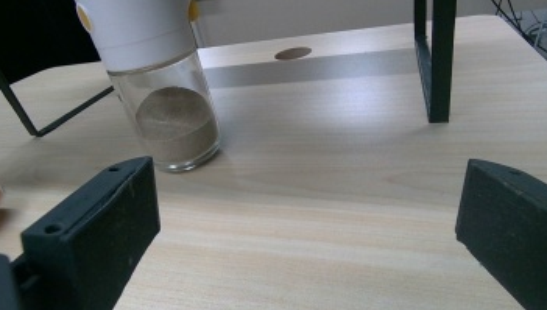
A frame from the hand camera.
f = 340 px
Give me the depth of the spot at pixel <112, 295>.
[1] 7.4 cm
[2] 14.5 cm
[1]
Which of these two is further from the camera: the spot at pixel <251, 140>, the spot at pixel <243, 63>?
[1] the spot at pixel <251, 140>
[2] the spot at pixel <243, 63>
[2]
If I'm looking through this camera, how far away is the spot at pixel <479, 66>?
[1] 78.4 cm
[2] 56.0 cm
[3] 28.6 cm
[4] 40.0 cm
[4]
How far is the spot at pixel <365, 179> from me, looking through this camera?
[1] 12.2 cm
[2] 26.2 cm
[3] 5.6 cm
[2]
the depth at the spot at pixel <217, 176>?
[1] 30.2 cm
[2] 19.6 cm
[1]
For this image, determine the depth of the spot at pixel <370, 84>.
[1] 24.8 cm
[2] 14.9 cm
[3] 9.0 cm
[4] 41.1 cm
[4]
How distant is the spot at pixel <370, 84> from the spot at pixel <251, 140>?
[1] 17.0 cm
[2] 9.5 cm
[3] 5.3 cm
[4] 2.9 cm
[1]
